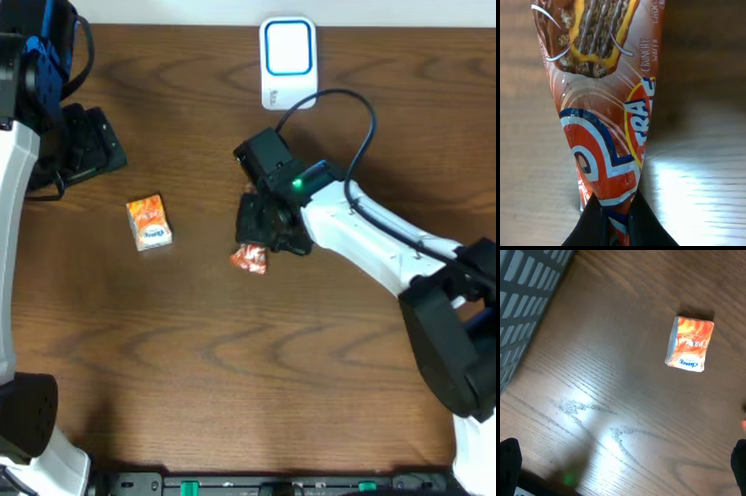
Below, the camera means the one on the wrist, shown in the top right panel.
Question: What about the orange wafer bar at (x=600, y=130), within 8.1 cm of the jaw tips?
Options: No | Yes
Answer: Yes

